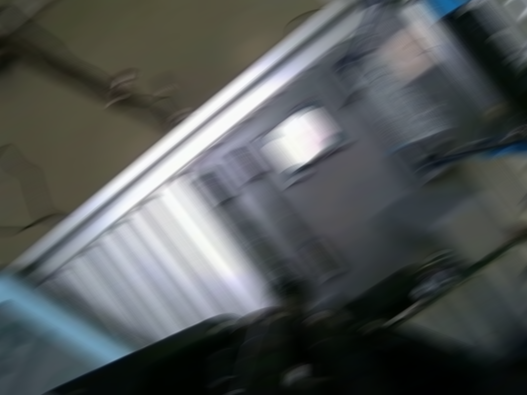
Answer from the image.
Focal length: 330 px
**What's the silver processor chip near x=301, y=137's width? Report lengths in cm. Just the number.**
4.9

